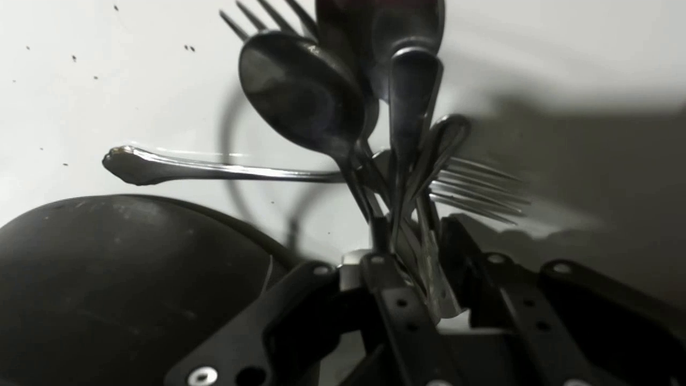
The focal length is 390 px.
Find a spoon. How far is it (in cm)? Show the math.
Location: (301, 90)
Edge pixels: (294, 143), (355, 81)
Size in pixels = √((355 − 294)² + (143 − 81)²) = 87 px
Real size ≈ 3.3 cm
Distance = focal length × real size ÷ size in pixels = 390 × 3.3 ÷ 87 = 14.8 cm
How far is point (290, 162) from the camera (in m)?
0.171
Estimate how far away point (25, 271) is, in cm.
13.6
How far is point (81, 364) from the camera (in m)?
0.113
